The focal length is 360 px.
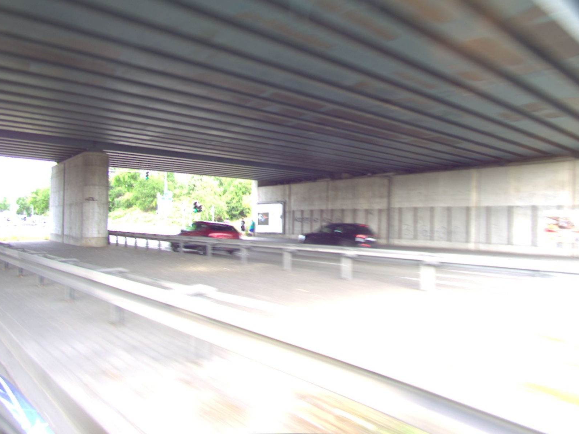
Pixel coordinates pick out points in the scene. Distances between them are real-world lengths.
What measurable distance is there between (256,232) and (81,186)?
973cm

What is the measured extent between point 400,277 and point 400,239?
43.3 ft

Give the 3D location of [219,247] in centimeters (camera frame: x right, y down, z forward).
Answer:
(-292, 126, 1529)

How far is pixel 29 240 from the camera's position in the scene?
21.2 meters

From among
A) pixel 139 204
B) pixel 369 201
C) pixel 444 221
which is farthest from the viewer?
pixel 139 204

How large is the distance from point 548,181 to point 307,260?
12.5 meters

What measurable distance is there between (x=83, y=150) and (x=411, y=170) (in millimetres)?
19591

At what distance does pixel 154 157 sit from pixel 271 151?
7614 mm

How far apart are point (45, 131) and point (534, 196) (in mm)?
22998

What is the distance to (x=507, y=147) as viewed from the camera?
53.5 ft

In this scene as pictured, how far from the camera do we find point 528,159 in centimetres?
1936

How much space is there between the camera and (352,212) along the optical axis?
2594 centimetres

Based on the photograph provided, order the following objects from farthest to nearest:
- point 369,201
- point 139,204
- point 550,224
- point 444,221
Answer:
point 139,204
point 369,201
point 444,221
point 550,224

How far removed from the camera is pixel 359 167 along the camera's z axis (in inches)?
936

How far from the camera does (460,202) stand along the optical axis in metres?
20.4

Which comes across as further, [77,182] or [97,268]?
[77,182]

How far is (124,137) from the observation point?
1683 cm

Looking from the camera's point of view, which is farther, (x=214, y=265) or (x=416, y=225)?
(x=416, y=225)

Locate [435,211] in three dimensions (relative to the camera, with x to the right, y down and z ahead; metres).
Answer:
(8.77, -0.34, 21.41)

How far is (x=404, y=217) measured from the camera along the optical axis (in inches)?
900

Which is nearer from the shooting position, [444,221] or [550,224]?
[550,224]

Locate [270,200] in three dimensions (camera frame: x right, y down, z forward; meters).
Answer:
(-1.64, -1.49, 32.52)

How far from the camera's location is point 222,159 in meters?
23.3
